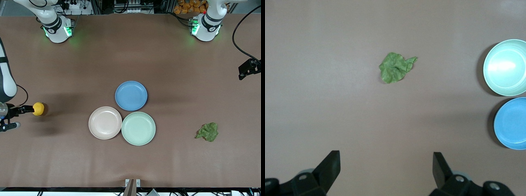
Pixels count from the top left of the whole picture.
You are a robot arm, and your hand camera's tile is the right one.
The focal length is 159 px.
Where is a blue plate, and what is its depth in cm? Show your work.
Location: (512, 122)
Edges: (509, 100), (509, 148)
Span in the image = 148 - 100 = 48 px
Actual span ≈ 18.0 cm
Depth = focal length × actual span / span in the image = 159 × 18.0 / 48 = 59.6 cm
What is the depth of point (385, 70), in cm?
56.7
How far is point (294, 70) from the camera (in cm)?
58.3
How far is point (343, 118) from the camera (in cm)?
59.8
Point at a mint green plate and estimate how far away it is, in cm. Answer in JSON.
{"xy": [505, 67], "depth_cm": 56.7}
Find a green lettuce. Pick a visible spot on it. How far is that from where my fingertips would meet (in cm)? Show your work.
Where the fingertips would meet: pixel (386, 159), depth ≈ 16.4 cm
Green lettuce: pixel (395, 68), depth ≈ 56.8 cm
Ahead = object depth - fingertip depth = 56.8 - 16.4 = 40.4 cm
Right of the fingertips ≈ 0.7 cm
Down from the fingertips ≈ -17.6 cm
Straight-line distance = √(ahead² + right² + down²) = √(40.4² + 0.7² + (-17.6)²) = 44.1 cm
